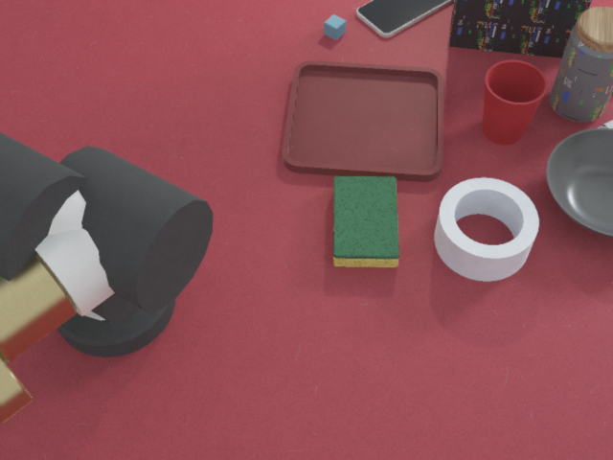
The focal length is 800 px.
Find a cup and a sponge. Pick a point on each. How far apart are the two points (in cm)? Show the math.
Cup: pixel (514, 88), depth ≈ 98.9 cm
Sponge: pixel (365, 221), depth ≈ 90.7 cm
Gap in the image plane ≈ 25.4 cm
Depth gap = 98.9 - 90.7 = 8.2 cm
Straight-line distance = sqrt(gap in the image plane^2 + depth gap^2) = sqrt(25.4^2 + 8.2^2) = 26.7 cm
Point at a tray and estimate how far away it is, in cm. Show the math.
Location: (365, 121)
Edge pixels: (288, 116), (442, 125)
Size in the image = sqrt((442 - 288)^2 + (125 - 116)^2) = 154 px
Physical size ≈ 19.6 cm
Distance = focal length * physical size / size in the image = 800 * 19.6 / 154 = 101.8 cm
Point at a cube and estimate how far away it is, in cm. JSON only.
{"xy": [334, 27], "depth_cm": 109.3}
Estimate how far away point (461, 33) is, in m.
1.08
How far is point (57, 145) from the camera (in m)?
1.01
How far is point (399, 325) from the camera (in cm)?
85.9
